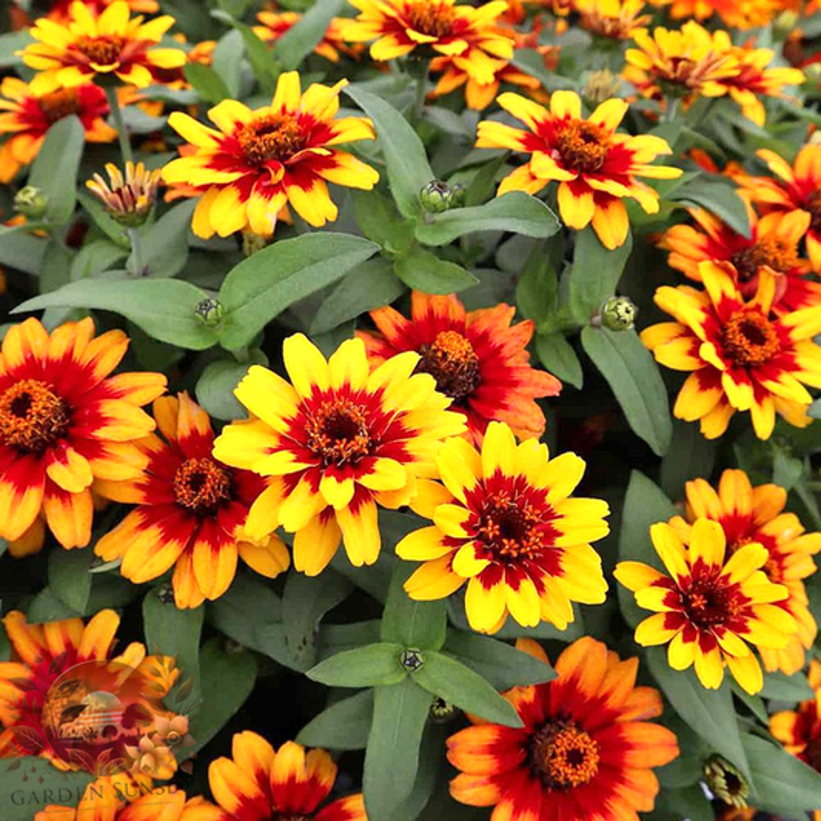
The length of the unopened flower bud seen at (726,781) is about 0.013 m.
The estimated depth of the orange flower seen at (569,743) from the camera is 0.270 m.
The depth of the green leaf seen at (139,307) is 0.265 m.
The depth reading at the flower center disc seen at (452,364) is 0.271 m.
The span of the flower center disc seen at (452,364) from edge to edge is 0.013 m.
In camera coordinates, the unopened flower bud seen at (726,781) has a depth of 0.280 m.
